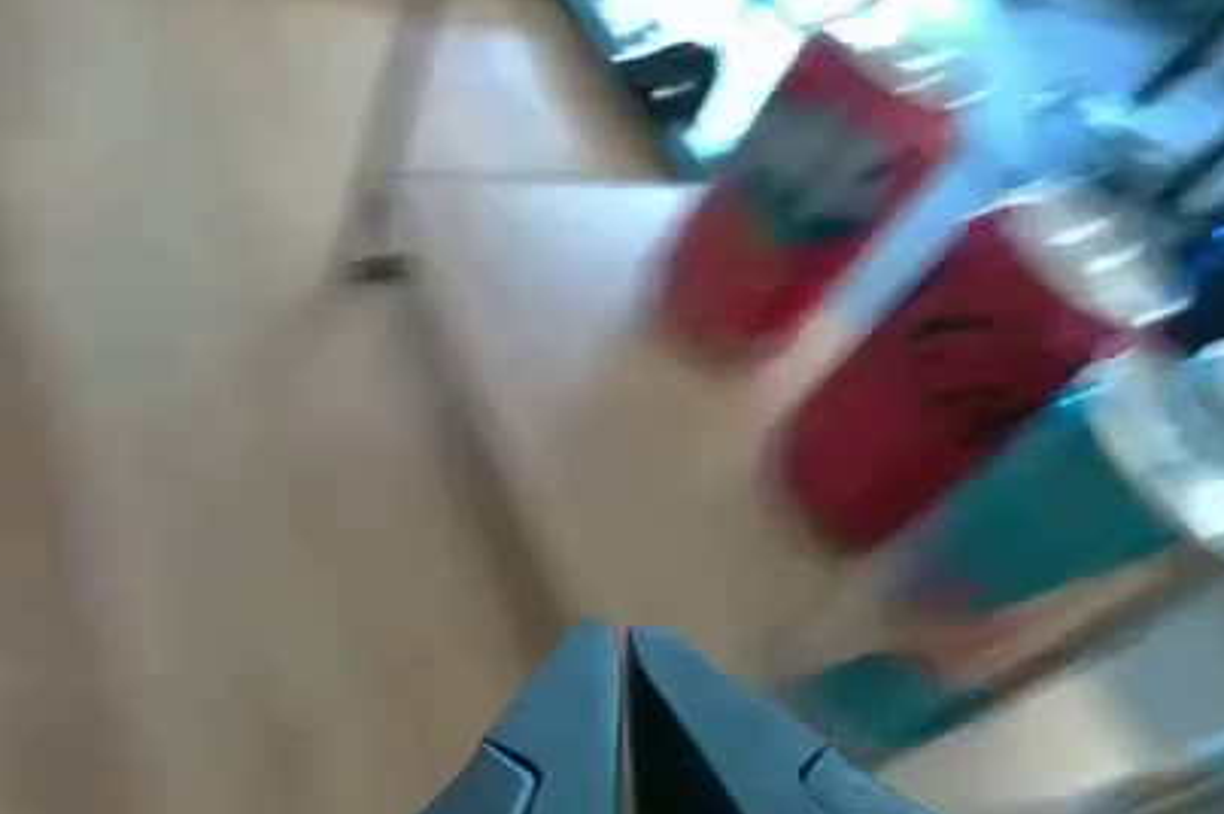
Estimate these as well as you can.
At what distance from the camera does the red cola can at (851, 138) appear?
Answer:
11.9 in.
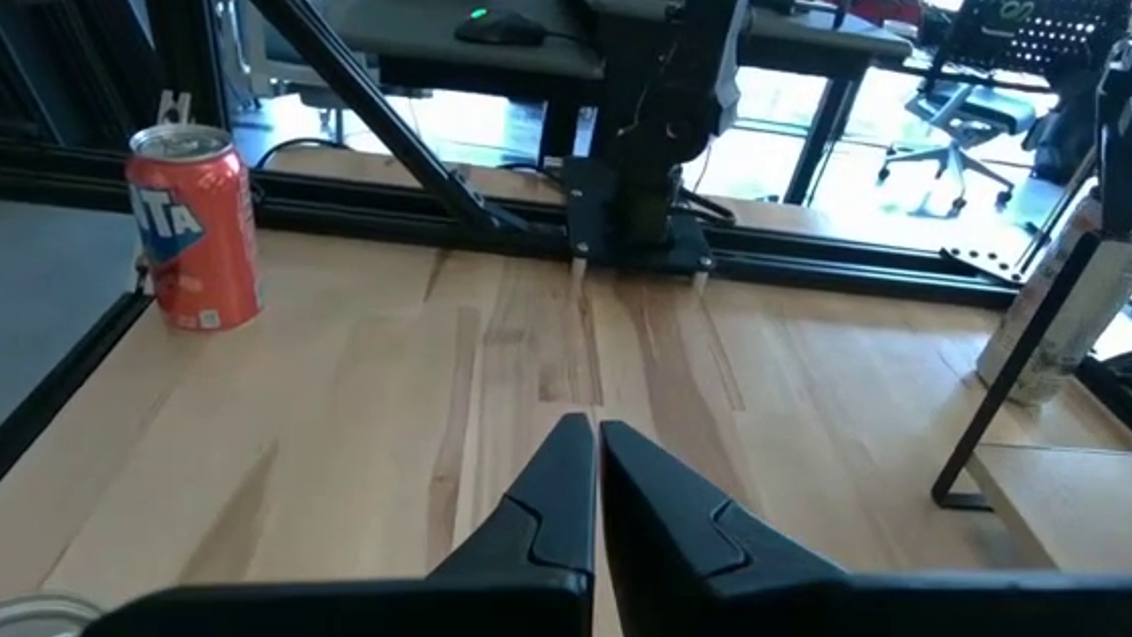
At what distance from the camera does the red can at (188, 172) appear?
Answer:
14.7 in.
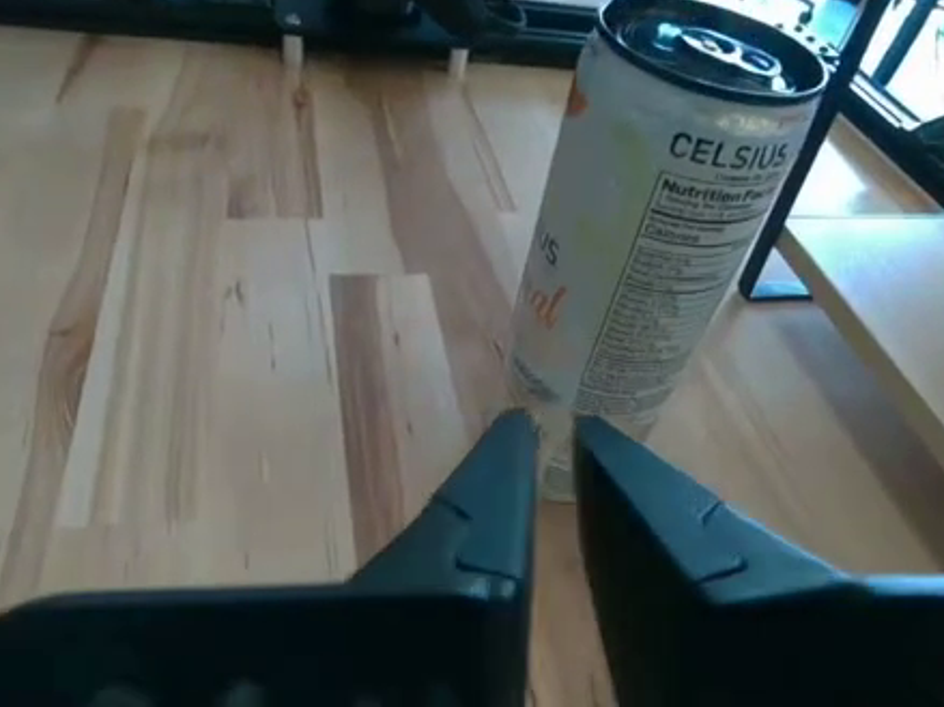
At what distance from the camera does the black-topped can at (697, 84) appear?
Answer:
5.5 in.
